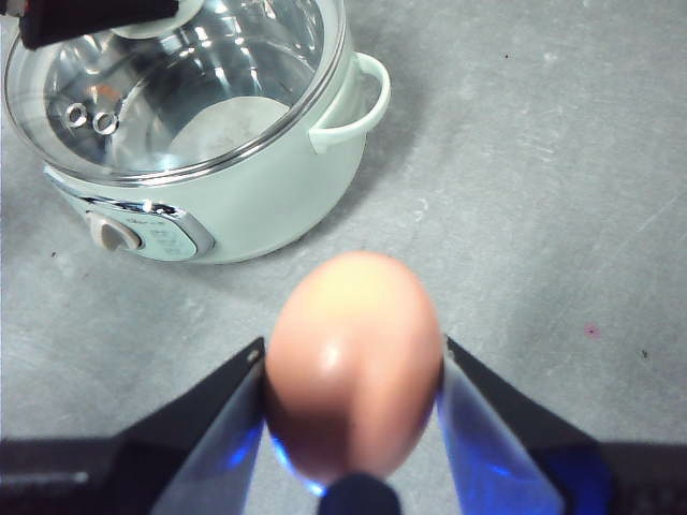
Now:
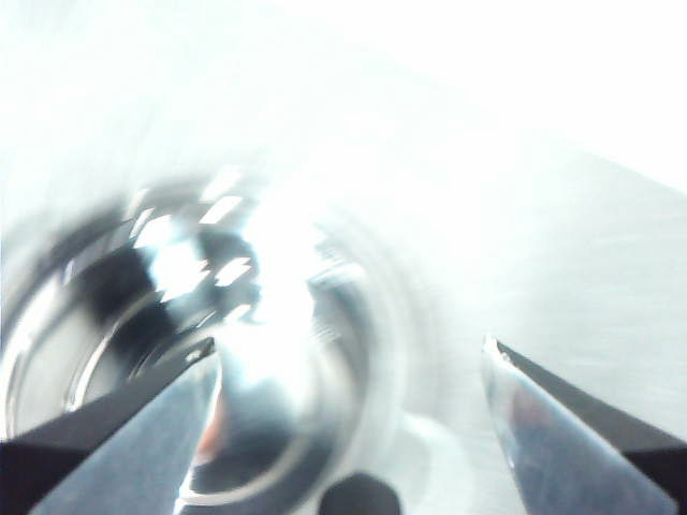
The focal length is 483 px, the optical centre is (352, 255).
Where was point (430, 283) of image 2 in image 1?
[396, 39]
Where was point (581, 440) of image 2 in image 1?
on the gripper
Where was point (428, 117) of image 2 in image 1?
out of view
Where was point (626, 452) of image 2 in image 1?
on the gripper
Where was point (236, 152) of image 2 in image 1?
out of view
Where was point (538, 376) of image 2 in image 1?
on the gripper
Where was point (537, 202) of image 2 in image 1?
out of view
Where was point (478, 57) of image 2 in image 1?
out of view
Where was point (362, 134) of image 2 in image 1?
out of view
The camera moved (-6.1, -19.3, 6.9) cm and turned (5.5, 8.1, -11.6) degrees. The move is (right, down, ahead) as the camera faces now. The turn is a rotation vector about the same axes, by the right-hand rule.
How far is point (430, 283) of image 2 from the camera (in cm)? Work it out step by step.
In image 1: (396, 39)
Lens distortion: small
Corrected for the turn = (396, 39) rotated by (-5.5, -8.1, 11.6) degrees = (364, 100)
Shift in y = 100 − 283 = -183 px
Pixels from centre = 100 − 255 = -155 px
Depth = (focal length × move down − pixels from centre × move ahead) ÷ shift = (483 × (-19.3) − (-155) × 6.9) ÷ (-183) = (-9321.9 − (-1069.5)) ÷ (-183) = -8252.4 ÷ (-183) = 45.1 cm
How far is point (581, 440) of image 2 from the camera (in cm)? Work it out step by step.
In image 1: it moves with the camera, so can't triangulate
Depth by eye ≈ 8.3 cm
